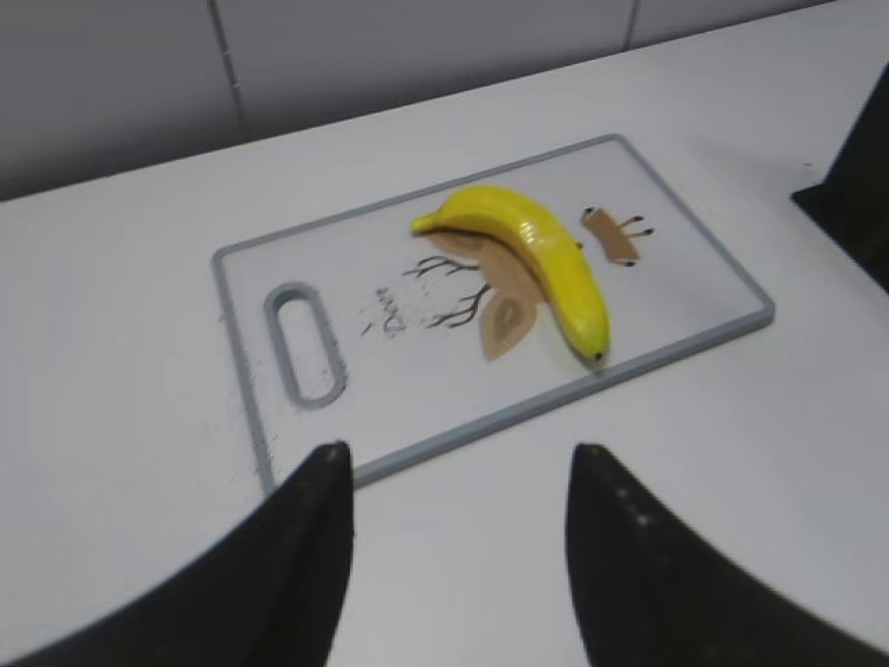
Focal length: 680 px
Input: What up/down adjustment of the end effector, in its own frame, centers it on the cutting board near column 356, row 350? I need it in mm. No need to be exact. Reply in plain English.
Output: It's 115 millimeters down in the gripper's frame.
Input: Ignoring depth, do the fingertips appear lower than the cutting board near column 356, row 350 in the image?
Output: Yes.
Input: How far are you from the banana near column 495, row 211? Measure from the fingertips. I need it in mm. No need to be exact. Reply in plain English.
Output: Close to 391 millimeters.
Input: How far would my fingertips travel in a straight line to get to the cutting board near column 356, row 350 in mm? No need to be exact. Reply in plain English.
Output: Close to 355 millimeters.
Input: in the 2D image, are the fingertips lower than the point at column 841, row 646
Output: No.
